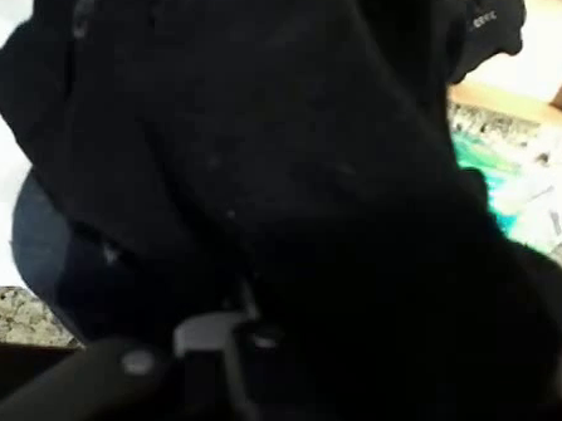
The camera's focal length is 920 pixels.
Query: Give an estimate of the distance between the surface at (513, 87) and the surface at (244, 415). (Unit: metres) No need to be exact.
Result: Best guess: 0.77 m.
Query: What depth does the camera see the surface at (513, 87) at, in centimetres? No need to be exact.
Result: 84 cm.
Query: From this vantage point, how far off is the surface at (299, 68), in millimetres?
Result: The camera is 132 mm from the surface at (299, 68).
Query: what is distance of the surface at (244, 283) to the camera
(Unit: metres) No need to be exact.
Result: About 0.14 m.
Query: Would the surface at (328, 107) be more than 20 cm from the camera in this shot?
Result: No
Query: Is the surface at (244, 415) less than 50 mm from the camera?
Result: No
